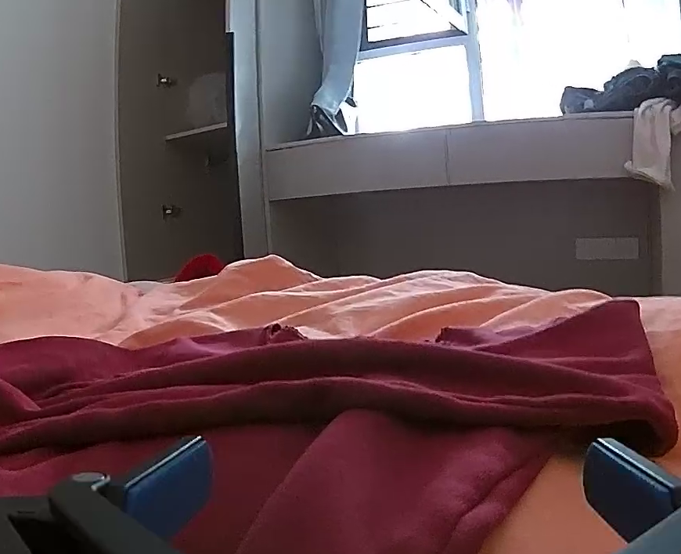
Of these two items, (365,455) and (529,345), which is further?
(529,345)

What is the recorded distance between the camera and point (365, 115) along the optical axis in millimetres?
2616

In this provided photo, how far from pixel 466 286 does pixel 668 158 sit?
1122 millimetres

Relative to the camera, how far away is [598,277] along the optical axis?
2091 mm

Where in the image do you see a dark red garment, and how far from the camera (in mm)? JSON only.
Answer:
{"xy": [314, 385], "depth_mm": 225}

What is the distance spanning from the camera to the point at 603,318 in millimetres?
334

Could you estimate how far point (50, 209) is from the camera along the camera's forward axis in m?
1.855

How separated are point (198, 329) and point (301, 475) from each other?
1.449ft

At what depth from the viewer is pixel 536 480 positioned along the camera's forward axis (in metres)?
0.196

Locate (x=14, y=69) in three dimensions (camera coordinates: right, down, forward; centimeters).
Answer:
(-112.7, -71.0, 167.1)

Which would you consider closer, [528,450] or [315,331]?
[528,450]

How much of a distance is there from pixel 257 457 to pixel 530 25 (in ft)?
8.858

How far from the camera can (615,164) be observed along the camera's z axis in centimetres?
156.6

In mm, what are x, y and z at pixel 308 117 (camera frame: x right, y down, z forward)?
(-137, -649, 2323)

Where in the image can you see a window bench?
(470,150)

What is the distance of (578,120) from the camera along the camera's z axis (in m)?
1.604

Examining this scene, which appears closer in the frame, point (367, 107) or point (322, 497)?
point (322, 497)

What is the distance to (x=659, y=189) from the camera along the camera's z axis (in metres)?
1.506

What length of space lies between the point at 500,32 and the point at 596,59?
466 mm

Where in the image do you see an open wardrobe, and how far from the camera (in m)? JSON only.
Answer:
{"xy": [189, 95], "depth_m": 2.409}
